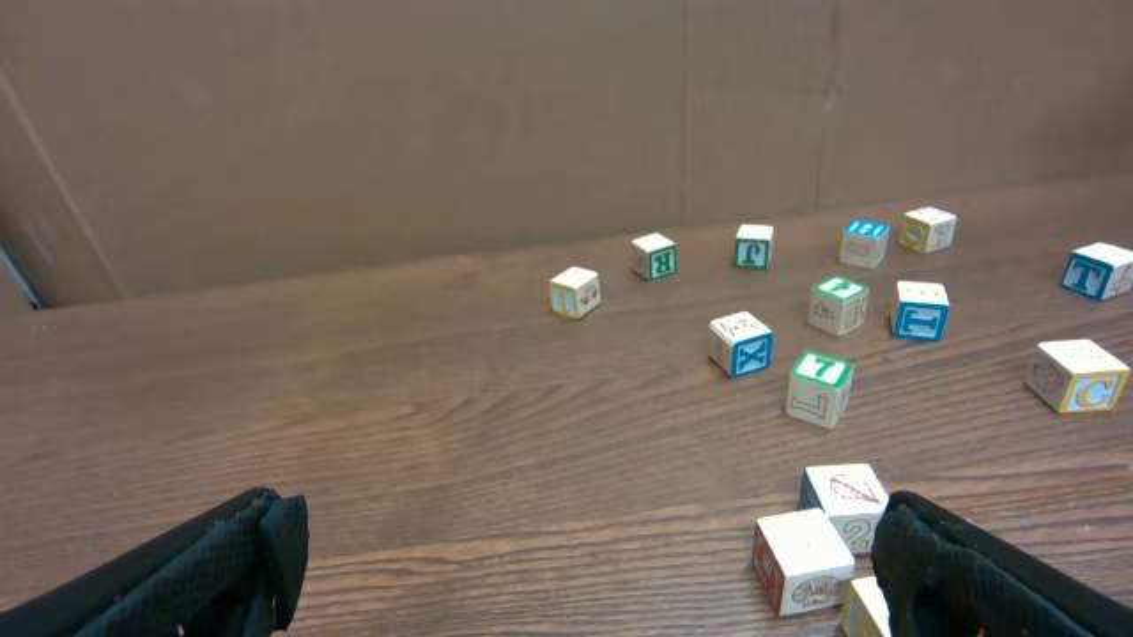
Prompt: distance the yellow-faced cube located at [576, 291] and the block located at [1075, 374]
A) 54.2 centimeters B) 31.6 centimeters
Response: B

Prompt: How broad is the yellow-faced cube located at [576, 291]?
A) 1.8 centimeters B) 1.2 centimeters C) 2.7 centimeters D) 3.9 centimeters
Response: D

